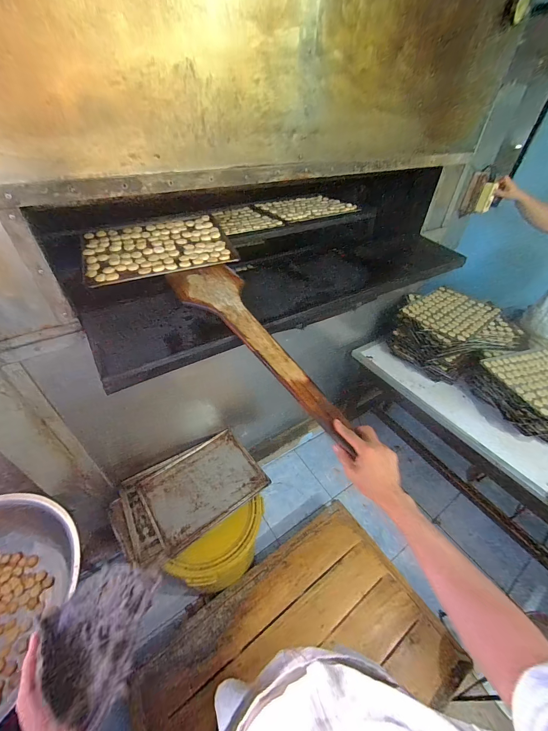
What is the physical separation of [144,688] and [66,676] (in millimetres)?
1009

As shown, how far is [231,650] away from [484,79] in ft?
7.383

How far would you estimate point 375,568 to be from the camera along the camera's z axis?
1.325 metres

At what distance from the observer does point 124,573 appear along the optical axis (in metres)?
0.482

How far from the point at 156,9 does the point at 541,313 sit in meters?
1.976

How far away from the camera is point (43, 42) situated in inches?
18.89

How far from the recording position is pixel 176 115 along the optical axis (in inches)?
24.43

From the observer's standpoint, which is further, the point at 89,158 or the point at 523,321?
the point at 523,321

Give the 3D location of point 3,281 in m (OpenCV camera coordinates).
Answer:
(-0.591, -0.183, 0.628)

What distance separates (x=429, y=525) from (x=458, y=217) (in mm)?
1490

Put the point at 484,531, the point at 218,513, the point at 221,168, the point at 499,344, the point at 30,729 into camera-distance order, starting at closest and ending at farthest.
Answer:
the point at 30,729
the point at 221,168
the point at 218,513
the point at 499,344
the point at 484,531

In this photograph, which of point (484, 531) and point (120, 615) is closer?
point (120, 615)

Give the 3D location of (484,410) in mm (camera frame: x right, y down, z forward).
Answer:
(919, 197, 1255)

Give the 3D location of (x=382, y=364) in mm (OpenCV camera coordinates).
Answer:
(569, -5, 1499)

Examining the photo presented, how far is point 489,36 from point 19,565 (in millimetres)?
2359

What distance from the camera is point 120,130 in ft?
1.933

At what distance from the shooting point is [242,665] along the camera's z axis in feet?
3.522

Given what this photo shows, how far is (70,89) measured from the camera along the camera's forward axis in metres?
0.524

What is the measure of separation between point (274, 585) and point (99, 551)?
773 millimetres

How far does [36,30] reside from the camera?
0.470 m

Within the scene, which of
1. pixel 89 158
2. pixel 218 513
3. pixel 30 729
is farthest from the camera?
pixel 218 513

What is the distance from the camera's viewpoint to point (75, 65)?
51.0cm

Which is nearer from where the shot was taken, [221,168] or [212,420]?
[221,168]
